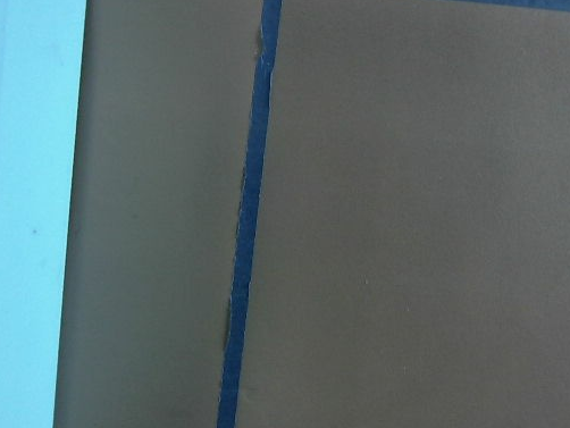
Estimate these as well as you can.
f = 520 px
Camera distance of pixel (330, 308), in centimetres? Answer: approximately 29.6 cm
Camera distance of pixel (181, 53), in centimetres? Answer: approximately 29.2 cm
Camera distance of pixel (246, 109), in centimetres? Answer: approximately 29.2 cm
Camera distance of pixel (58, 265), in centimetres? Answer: approximately 27.3 cm
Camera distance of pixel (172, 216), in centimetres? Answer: approximately 29.6 cm
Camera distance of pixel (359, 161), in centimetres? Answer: approximately 29.2 cm
